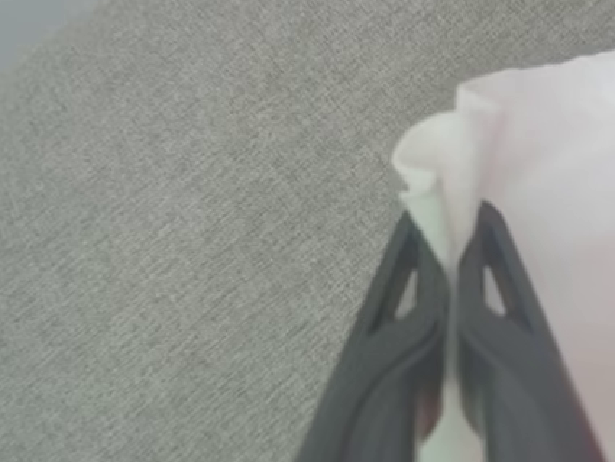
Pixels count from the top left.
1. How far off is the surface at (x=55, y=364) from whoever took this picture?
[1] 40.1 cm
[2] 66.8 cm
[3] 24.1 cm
3
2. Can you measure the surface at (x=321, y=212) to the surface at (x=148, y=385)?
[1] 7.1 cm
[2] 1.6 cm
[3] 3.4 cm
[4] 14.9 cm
1
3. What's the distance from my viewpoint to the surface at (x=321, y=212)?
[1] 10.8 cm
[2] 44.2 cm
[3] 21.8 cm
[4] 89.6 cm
3
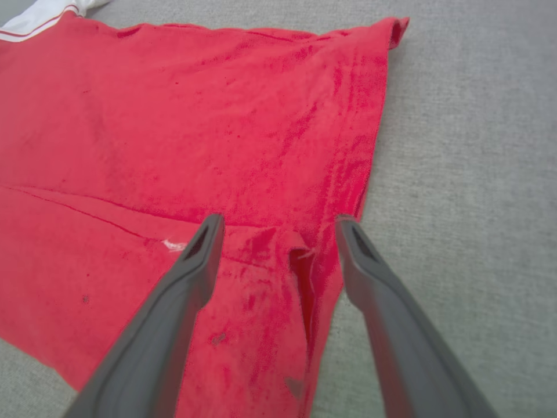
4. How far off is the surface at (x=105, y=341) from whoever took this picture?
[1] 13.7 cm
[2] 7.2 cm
1
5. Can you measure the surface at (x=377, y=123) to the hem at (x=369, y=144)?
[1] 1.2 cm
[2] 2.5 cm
1
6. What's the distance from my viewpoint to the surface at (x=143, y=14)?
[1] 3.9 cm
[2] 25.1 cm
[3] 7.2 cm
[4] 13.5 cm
2
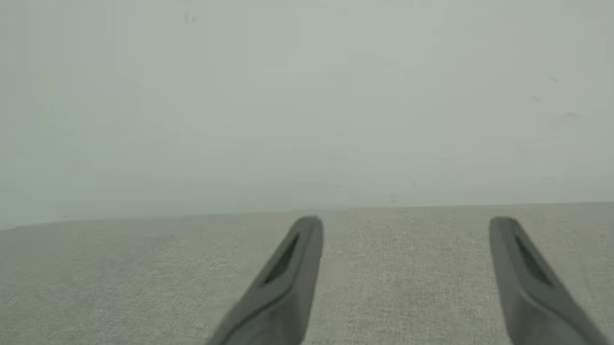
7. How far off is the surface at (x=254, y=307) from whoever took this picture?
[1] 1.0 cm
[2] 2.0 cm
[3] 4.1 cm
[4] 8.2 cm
4
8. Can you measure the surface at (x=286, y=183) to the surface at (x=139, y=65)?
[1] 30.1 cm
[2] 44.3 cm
1
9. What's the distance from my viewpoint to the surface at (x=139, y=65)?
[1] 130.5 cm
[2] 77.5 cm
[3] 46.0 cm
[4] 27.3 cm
2
